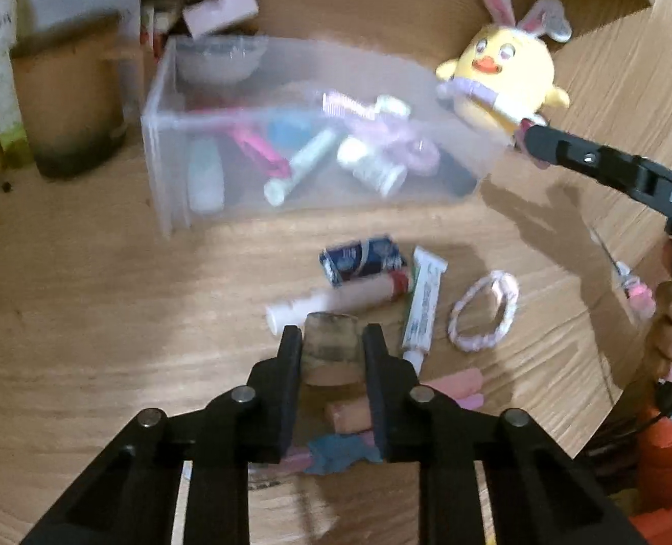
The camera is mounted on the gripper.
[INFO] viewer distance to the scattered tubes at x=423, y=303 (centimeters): 17.1
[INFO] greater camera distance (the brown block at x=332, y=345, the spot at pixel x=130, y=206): spot at pixel x=130, y=206
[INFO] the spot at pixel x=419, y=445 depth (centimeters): 6.4
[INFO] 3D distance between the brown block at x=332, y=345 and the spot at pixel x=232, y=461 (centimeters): 6.8
